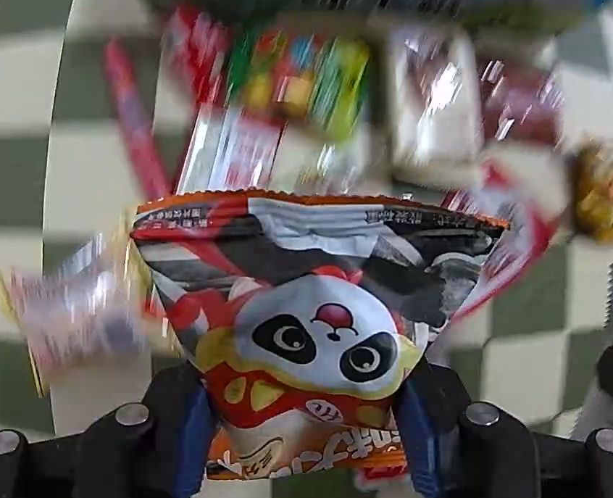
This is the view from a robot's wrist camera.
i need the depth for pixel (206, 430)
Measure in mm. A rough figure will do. 90
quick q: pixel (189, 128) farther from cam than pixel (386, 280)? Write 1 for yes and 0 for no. 1
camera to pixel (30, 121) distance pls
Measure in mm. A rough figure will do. 272
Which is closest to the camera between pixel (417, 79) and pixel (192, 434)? pixel (192, 434)
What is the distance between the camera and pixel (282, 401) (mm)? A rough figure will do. 97
